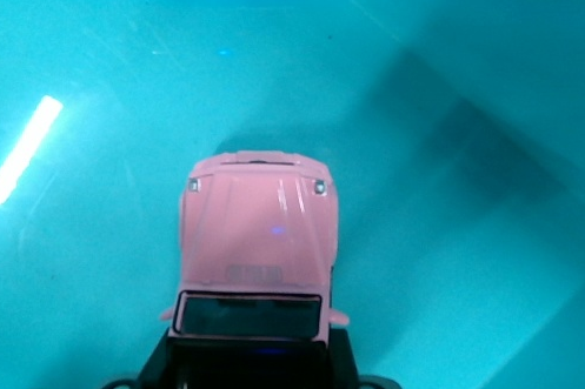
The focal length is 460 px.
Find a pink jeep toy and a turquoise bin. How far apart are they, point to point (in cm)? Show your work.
Pink jeep toy: pixel (258, 232), depth ≈ 14.6 cm
Turquoise bin: pixel (463, 55), depth ≈ 14.8 cm
Gap in the image plane ≈ 8.8 cm
Depth gap = 14.8 - 14.6 = 0.2 cm
Straight-line distance = √(gap in the image plane² + depth gap²) = √(8.8² + 0.2²) = 8.8 cm
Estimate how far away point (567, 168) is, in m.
0.17
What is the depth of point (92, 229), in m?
0.17
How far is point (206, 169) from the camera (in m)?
0.15
